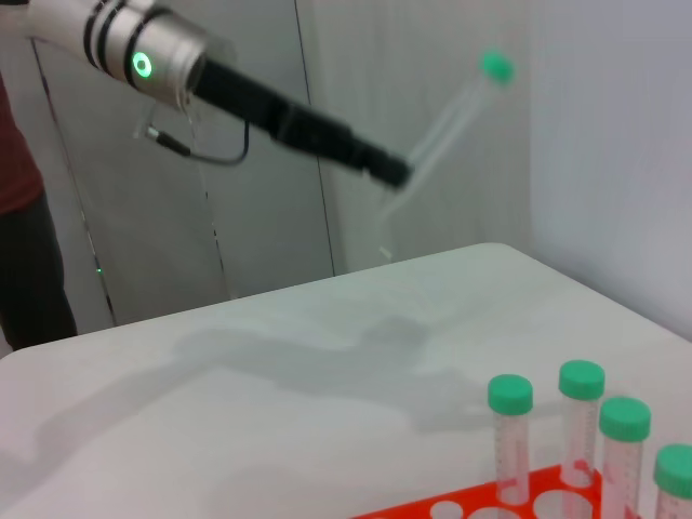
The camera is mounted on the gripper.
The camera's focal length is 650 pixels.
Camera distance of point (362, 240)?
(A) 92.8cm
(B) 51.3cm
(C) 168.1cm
(C) 168.1cm
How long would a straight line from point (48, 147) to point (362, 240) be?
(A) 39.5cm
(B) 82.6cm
(B) 82.6cm
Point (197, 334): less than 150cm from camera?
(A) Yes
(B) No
(A) Yes
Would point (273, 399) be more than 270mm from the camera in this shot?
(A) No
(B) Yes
(B) Yes
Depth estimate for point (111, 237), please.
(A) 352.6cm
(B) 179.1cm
(B) 179.1cm
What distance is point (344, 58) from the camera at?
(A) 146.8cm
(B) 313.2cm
(A) 146.8cm
